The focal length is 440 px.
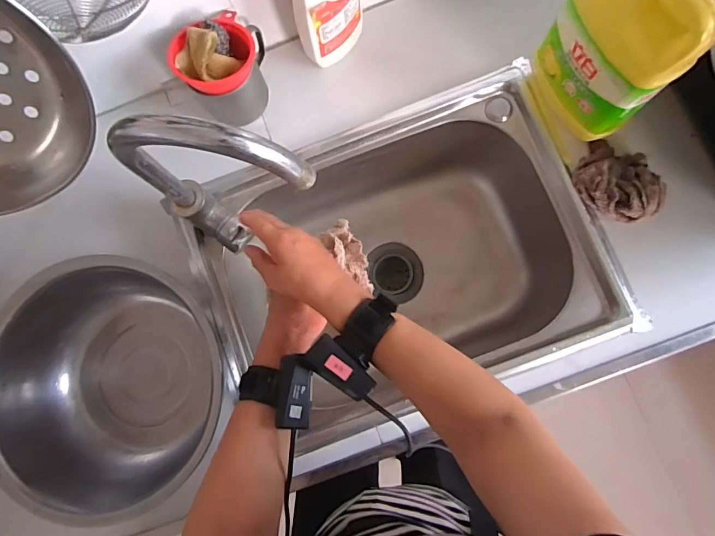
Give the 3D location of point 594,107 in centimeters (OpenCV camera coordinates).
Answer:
(27.9, -18.9, 51.5)

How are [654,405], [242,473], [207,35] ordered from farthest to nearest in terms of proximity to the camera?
[654,405] > [207,35] > [242,473]

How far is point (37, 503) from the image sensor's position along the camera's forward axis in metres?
0.49

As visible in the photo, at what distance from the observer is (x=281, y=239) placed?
424 mm

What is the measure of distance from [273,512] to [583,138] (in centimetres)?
58.8

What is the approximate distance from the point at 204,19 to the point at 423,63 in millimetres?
377

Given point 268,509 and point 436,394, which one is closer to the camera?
point 436,394

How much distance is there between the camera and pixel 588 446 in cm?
135.9

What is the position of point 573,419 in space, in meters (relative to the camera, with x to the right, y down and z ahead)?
(0.678, 0.475, 1.370)

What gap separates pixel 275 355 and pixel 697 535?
4.613 feet

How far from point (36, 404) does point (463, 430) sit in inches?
21.89

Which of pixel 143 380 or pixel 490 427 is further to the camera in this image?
pixel 143 380

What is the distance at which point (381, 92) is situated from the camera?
2.554 feet

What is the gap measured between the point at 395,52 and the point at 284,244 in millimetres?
498

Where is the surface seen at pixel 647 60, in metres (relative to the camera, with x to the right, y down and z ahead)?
(0.281, -0.201, 0.424)

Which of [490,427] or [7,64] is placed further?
[7,64]

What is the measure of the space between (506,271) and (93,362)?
0.65 m

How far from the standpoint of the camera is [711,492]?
123.2 centimetres

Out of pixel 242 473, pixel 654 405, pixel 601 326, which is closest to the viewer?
pixel 242 473

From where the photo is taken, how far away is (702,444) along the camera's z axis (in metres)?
1.20

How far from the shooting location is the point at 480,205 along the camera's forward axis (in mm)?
764

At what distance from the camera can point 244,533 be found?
378 mm

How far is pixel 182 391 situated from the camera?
0.60 metres
